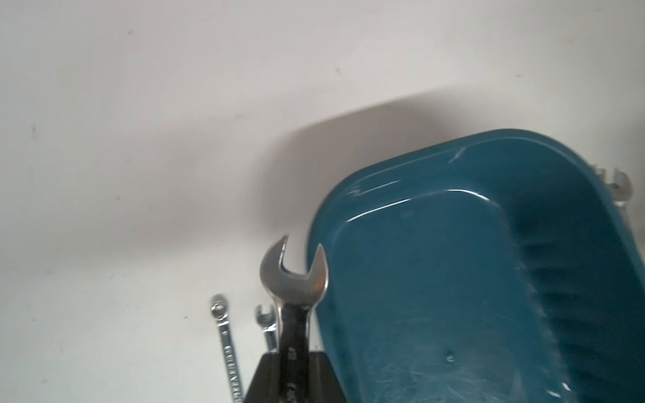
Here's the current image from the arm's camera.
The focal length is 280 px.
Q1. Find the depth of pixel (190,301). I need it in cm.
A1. approximately 20 centimeters

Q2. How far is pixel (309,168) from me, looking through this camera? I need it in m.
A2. approximately 0.22 meters

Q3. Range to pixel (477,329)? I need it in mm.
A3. approximately 206 millimeters

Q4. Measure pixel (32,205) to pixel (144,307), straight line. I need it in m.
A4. approximately 0.13 meters

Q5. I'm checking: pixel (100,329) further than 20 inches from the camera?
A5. no

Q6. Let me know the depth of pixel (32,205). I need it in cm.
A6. approximately 21 centimeters

